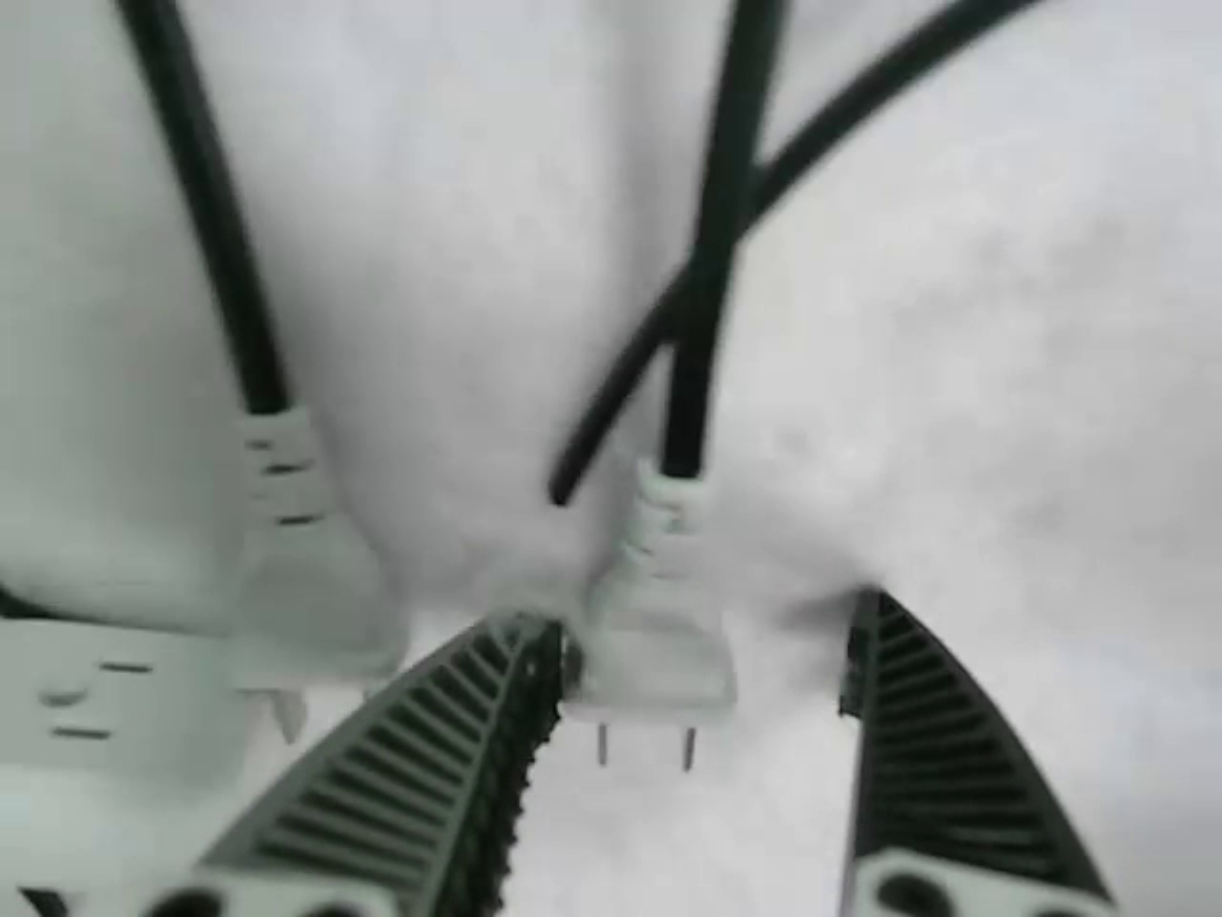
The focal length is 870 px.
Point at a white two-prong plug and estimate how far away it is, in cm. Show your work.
Position in the image: (652, 648)
Edges: (582, 608), (721, 621)
Size in pixels = √((721 - 582)² + (621 - 608)²) = 140 px
True size ≈ 1.9 cm
Distance = focal length · true size / size in pixels = 870 · 1.9 / 140 = 11.8 cm
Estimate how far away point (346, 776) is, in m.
0.090
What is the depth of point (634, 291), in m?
0.094
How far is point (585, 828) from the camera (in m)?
0.161
